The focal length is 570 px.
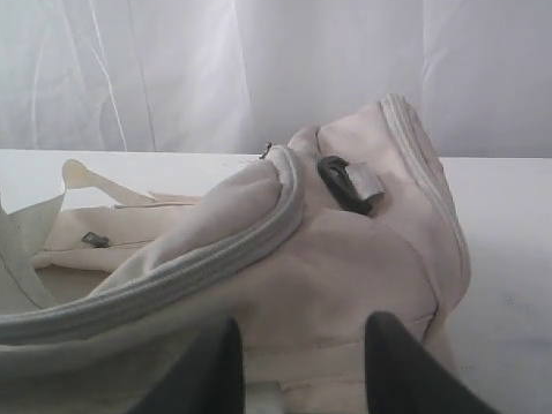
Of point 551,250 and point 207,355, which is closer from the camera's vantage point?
point 207,355

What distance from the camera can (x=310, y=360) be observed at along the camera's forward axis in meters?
0.22

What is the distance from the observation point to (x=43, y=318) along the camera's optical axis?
0.18 m

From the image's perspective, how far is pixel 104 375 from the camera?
20.6cm

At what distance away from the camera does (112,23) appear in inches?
32.96

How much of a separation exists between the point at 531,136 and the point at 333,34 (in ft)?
0.98

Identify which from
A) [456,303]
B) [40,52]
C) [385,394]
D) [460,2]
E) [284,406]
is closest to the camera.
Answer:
[385,394]

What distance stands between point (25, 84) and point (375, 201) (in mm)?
797

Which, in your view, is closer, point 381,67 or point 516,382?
point 516,382

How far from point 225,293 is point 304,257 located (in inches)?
1.51

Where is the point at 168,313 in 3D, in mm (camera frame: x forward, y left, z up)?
(199, 37, -37)

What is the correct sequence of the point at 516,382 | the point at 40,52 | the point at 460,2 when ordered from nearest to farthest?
1. the point at 516,382
2. the point at 460,2
3. the point at 40,52

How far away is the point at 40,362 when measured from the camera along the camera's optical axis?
18.8cm

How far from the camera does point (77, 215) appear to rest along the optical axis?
55.9cm

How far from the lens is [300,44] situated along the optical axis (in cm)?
76.9

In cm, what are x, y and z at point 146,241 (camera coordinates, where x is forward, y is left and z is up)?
(51.1, 11.6, -3.1)

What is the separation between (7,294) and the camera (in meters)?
0.41

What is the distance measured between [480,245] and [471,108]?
0.954ft

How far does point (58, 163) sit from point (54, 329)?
0.67 m

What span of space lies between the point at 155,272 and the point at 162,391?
4.37 inches

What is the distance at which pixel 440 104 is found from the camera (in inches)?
30.16

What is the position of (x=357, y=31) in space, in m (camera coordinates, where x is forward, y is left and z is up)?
(0.744, -0.107, 0.230)

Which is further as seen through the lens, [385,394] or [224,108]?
[224,108]
